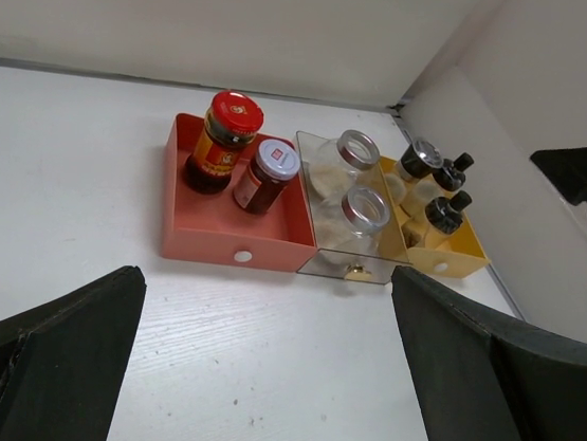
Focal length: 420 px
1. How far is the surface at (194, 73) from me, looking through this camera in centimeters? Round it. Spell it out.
Sixty-nine centimetres.
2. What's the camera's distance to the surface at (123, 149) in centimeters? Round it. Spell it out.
Fifty-five centimetres.
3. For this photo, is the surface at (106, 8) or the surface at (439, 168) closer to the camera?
The surface at (106, 8).
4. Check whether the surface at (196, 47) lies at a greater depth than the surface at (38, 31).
Yes.
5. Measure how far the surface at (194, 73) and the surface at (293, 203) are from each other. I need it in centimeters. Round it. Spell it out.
Twenty-nine centimetres.
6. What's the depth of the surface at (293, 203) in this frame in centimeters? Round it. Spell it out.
Fifty-nine centimetres.
